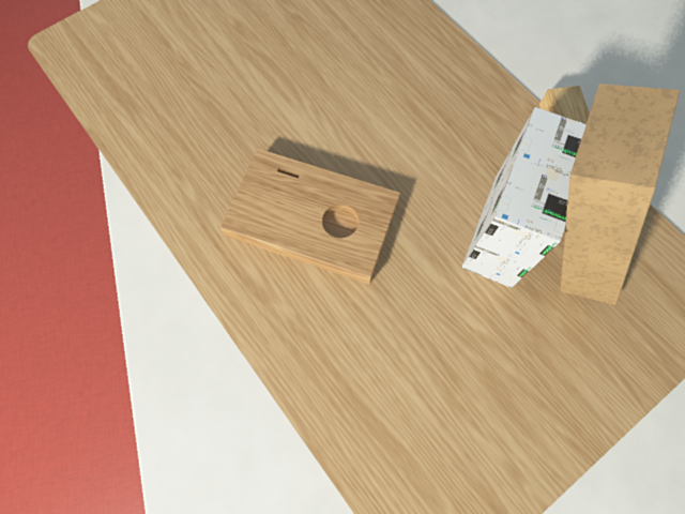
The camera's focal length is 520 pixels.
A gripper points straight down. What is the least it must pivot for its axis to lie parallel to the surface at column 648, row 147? 70°.
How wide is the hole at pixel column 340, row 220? 1.3 in.
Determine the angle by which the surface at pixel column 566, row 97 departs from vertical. 90°.
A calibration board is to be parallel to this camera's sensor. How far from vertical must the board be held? 70°.
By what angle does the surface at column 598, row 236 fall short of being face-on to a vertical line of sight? 90°.
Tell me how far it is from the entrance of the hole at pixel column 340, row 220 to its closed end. 0.5 in.
